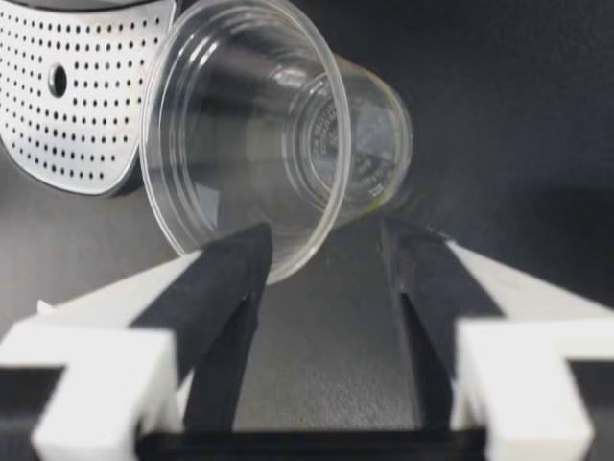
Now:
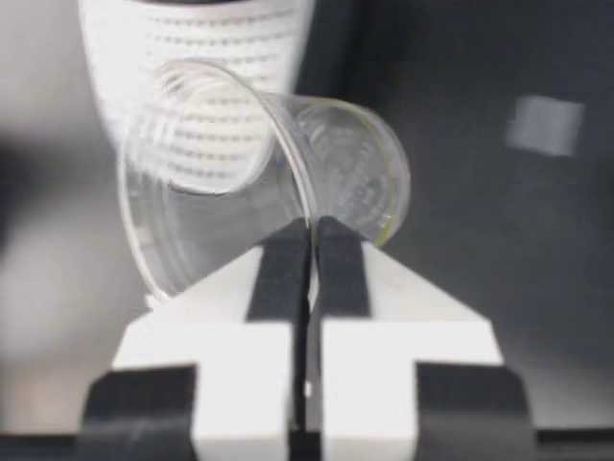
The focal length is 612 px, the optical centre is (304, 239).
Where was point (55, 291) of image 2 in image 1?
out of view
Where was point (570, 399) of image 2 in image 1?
[393, 382]
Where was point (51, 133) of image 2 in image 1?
out of view
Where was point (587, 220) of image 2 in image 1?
[404, 216]
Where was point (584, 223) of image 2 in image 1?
[402, 219]
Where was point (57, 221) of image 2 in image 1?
out of view
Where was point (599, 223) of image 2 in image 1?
[413, 219]
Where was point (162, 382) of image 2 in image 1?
on the gripper
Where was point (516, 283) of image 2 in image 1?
[349, 276]
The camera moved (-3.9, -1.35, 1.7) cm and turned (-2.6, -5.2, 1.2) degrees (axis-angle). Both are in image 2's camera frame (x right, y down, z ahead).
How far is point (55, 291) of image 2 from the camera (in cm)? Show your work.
Match in image 1: out of view, so can't triangulate
Depth: about 52.1 cm
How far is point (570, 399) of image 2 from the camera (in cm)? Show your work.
Match in image 1: (393, 382)
Lens distortion: small
Corrected for the turn = (393, 382) rotated by (2.6, 5.2, -1.2) degrees = (452, 353)
Disparity in x = 452 - 570 = -118 px
Pixels from centre = 452 - 304 = 148 px
Depth = (focal length * move right - pixels from centre * move ahead) / disparity = (612 * (-3.9) - 148 * 1.7) / (-118) = (-2386.8 - 251.6) / (-118) = -2638.4 / (-118) = 22.4 cm
